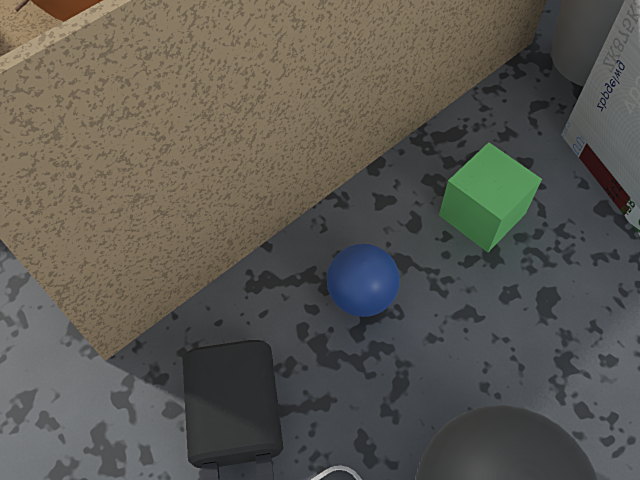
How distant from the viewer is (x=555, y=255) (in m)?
0.338

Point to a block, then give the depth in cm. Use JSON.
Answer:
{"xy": [488, 196], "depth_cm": 31.9}

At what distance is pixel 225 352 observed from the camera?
0.292m

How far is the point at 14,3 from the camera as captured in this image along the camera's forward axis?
427 millimetres

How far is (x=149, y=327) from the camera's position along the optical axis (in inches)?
12.67

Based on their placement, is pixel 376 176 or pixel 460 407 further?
pixel 376 176

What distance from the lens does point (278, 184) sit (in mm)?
314

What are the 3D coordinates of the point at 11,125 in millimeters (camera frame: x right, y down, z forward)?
(-85, -31, 188)

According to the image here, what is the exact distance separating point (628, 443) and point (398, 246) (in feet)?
0.441

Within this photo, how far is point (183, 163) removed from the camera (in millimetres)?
253

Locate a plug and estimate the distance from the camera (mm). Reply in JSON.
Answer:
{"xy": [231, 407], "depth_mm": 280}

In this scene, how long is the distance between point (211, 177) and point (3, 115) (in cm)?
9.8

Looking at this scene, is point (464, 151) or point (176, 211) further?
point (464, 151)

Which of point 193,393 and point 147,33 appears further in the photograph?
point 193,393

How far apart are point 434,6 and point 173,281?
16.8 centimetres

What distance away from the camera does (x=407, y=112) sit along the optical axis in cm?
35.6

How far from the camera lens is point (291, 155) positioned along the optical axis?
0.304m

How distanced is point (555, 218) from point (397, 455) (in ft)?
0.480

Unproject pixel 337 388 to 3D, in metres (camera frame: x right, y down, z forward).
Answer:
(0.008, 0.067, 0.307)
